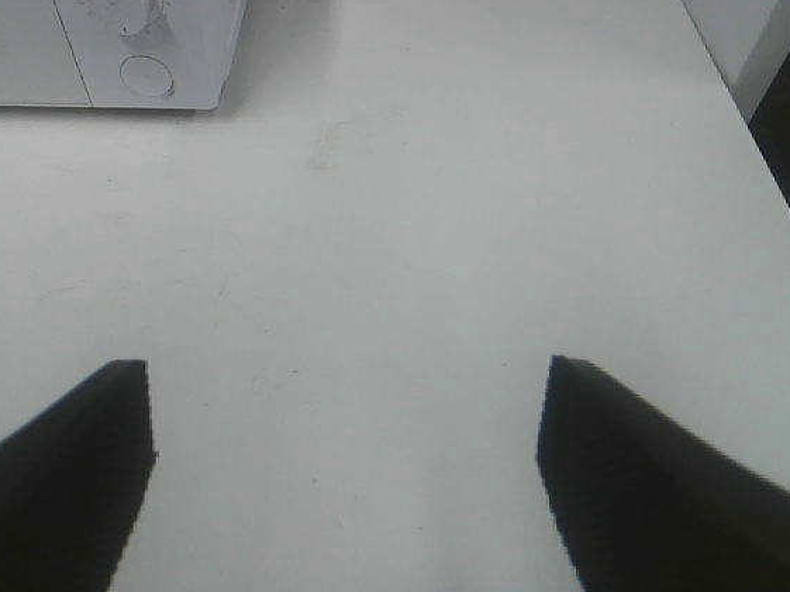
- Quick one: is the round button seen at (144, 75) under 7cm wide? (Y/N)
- Y
